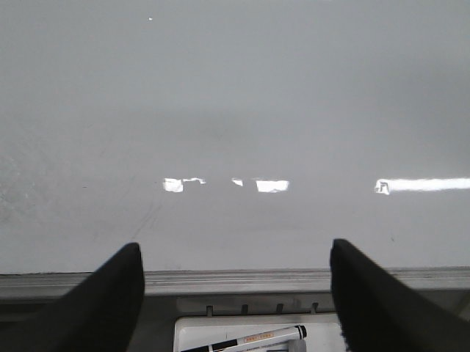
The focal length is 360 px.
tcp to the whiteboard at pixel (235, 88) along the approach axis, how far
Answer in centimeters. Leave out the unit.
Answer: 19.8
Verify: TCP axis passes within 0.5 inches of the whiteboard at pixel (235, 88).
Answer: Nope.
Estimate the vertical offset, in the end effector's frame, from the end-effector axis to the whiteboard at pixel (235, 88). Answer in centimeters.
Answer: up: 2.9
